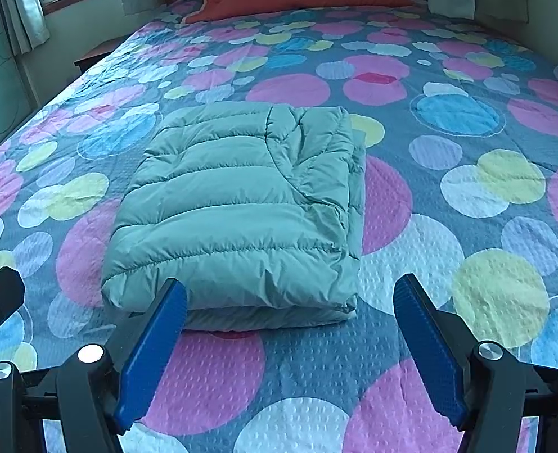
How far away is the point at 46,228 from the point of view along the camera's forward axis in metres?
0.394

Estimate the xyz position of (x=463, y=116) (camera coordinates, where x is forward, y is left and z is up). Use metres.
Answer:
(0.472, -0.294, 0.171)

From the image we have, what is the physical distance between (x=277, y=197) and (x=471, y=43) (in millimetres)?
848

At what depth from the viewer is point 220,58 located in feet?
2.605

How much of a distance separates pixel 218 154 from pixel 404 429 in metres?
0.290

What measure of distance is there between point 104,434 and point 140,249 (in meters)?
0.215

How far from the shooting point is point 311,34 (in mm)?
857

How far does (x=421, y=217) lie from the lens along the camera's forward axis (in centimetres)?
34.7

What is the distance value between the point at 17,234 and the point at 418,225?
52.3cm

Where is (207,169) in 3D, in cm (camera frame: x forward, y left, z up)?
(31.7, 6.7, 5.3)

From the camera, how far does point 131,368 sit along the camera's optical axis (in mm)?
76

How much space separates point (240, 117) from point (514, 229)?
0.330m

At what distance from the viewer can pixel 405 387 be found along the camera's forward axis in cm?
22.9

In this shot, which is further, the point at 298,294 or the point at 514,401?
the point at 298,294

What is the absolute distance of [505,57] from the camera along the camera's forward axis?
2.146 ft

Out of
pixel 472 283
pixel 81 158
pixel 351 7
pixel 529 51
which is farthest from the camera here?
pixel 351 7

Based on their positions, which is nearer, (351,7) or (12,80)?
(351,7)

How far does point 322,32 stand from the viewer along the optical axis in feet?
2.812

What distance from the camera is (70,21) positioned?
166.1 centimetres

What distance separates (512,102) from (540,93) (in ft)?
0.363

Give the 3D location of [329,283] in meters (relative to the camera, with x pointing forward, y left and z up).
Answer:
(0.236, -0.035, -0.040)

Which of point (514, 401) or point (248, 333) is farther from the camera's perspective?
point (248, 333)

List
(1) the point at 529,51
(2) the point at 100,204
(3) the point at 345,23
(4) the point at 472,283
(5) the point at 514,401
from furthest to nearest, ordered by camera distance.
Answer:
1. (3) the point at 345,23
2. (1) the point at 529,51
3. (2) the point at 100,204
4. (4) the point at 472,283
5. (5) the point at 514,401
